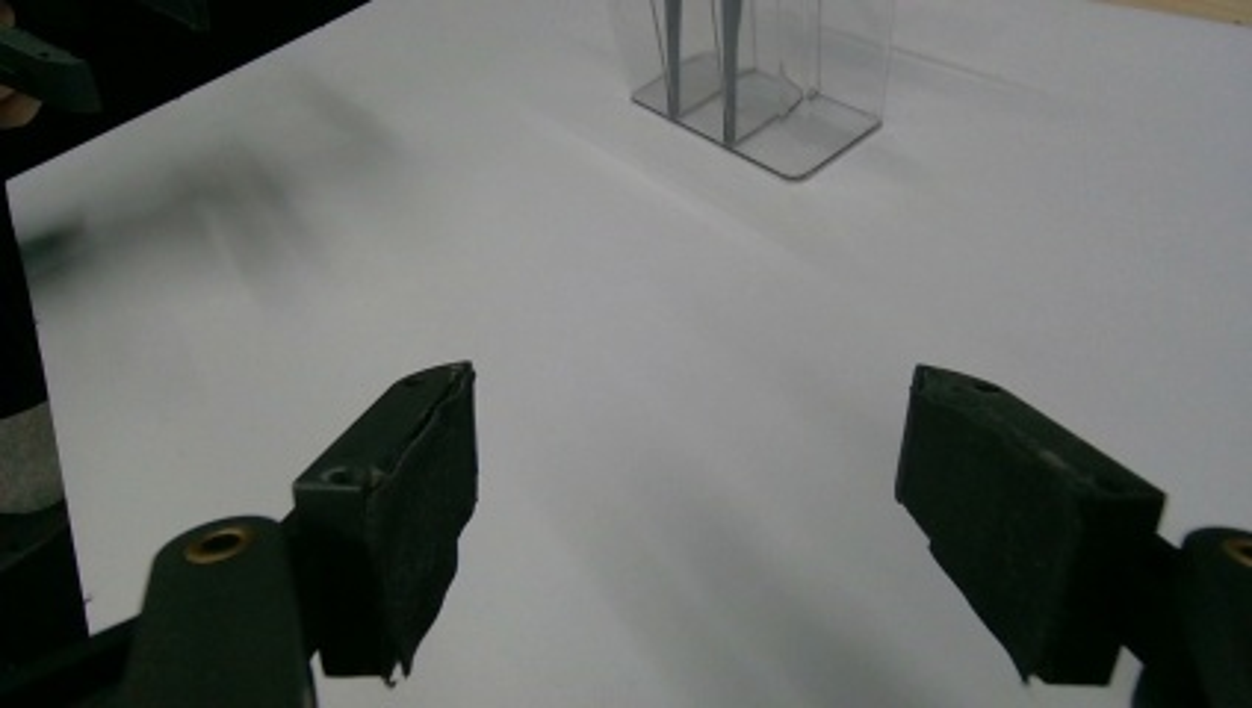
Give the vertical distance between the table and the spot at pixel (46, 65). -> 11.3 centimetres
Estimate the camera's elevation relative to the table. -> 18.1 centimetres
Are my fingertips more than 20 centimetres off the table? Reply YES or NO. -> NO
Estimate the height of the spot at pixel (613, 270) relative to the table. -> 0.0 centimetres
